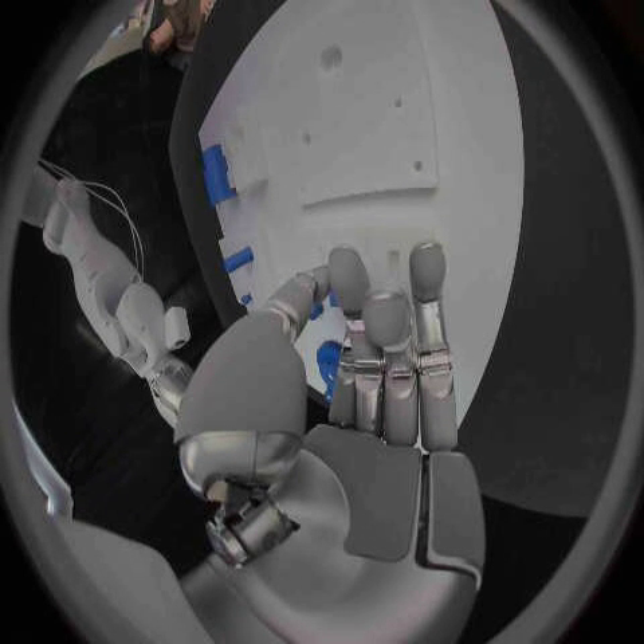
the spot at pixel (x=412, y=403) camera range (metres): 0.08
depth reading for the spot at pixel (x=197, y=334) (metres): 1.04
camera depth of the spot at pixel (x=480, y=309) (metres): 0.09
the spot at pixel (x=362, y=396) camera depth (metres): 0.09
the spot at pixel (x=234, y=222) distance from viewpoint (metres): 0.24
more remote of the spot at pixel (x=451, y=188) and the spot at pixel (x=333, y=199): spot at pixel (x=333, y=199)
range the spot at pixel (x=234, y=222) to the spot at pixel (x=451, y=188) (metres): 0.28
